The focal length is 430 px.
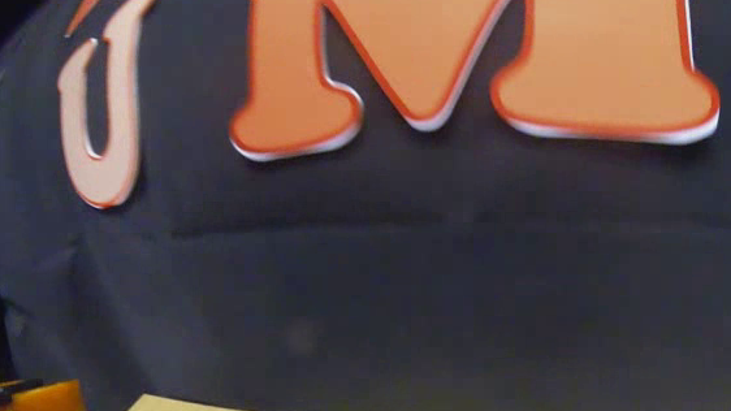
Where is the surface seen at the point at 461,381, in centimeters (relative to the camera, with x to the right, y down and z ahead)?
(9.2, 20.4, 38.4)

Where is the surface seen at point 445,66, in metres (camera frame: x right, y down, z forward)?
(0.045, -0.110, 0.273)

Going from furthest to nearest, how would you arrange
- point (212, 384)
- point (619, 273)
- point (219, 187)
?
point (212, 384) → point (219, 187) → point (619, 273)

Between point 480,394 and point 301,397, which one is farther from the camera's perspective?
point 301,397

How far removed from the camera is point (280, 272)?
0.394 meters

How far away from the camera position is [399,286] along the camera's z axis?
1.168 feet

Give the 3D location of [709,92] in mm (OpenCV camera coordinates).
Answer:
(214, -108, 207)

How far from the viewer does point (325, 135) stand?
1.058 feet

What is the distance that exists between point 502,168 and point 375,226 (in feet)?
0.375

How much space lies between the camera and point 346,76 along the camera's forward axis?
0.301m

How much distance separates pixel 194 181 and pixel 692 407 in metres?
0.600

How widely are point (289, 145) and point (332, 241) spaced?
0.100 metres

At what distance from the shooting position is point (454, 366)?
0.377 m

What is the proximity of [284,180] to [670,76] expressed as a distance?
0.989 feet

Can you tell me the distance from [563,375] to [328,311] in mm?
246

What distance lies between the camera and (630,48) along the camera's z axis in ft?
0.731

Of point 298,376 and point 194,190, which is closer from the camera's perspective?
point 194,190

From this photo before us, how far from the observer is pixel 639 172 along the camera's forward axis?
0.816 ft

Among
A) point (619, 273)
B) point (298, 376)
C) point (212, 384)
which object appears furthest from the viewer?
point (212, 384)

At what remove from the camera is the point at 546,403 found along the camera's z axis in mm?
365

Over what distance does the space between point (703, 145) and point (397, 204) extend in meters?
0.233

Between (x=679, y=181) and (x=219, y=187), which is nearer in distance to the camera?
(x=679, y=181)

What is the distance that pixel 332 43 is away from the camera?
0.297m
